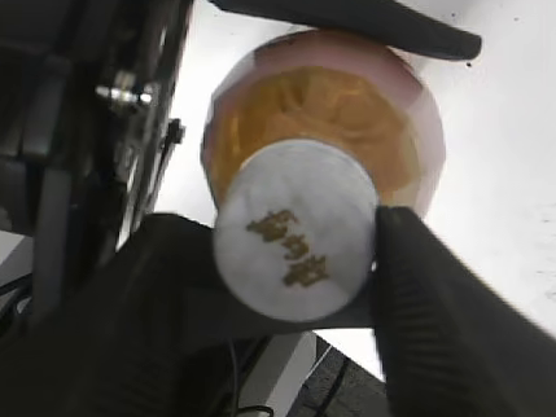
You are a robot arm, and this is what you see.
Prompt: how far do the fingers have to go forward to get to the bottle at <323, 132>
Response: ~0.028 metres

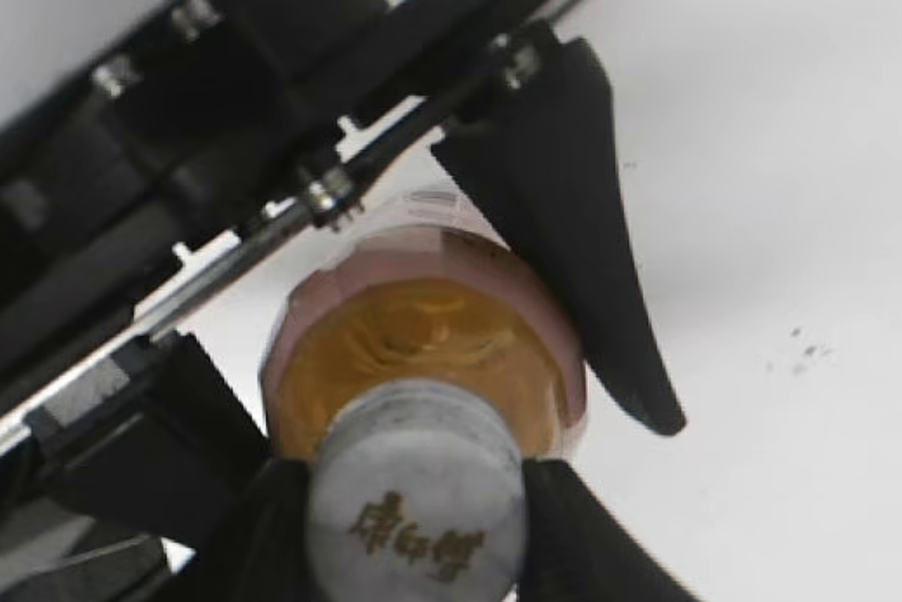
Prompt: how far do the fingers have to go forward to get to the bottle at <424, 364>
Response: ~0.027 metres

